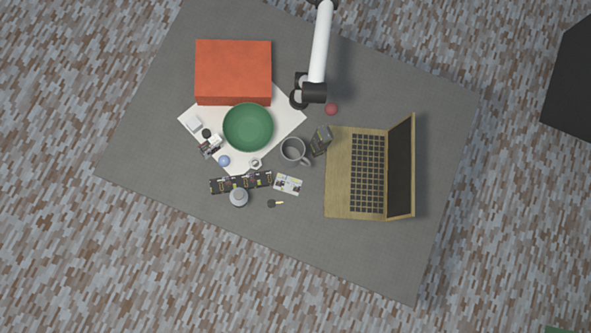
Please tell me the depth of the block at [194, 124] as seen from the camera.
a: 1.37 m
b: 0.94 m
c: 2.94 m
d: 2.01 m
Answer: a
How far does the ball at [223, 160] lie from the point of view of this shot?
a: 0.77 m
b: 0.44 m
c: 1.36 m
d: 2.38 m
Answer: c
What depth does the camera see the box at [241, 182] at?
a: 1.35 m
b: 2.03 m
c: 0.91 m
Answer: a
